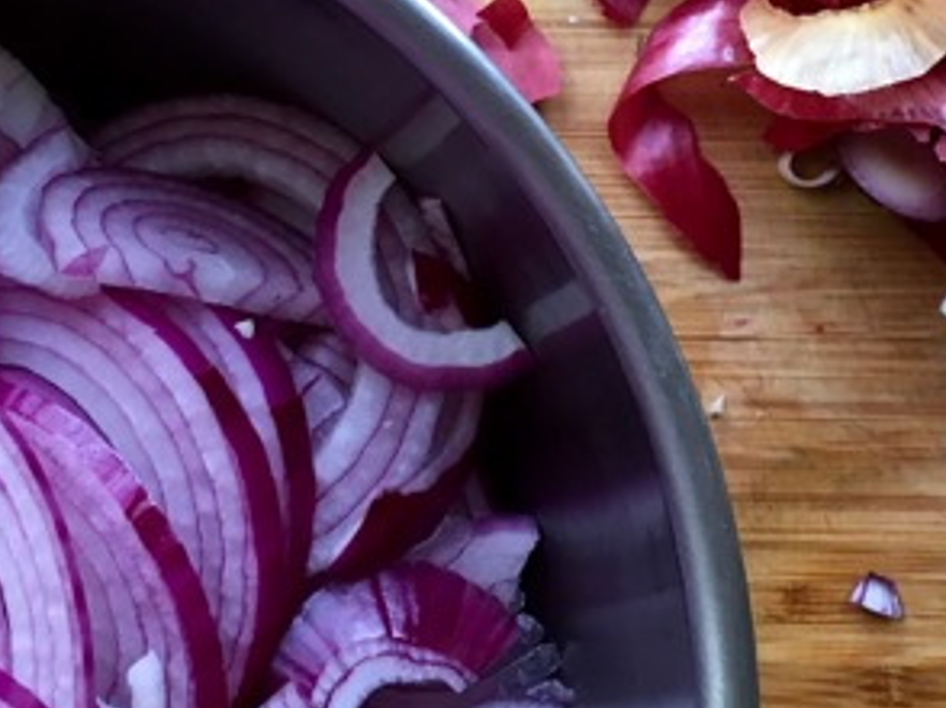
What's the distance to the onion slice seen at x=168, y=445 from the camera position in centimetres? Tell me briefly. About 46.2 cm from the camera.
